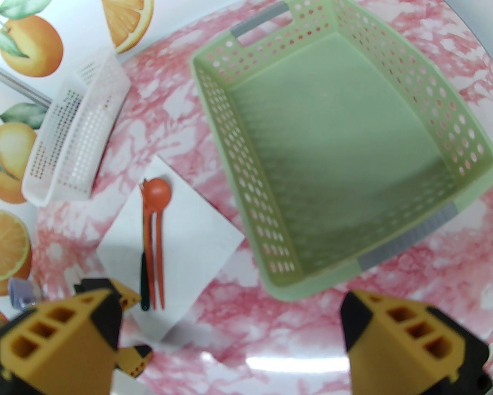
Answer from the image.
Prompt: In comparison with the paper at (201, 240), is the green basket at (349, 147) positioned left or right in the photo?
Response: Right.

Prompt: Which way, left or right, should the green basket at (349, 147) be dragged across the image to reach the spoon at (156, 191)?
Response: Left.

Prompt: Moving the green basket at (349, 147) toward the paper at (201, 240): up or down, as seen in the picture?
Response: Down.

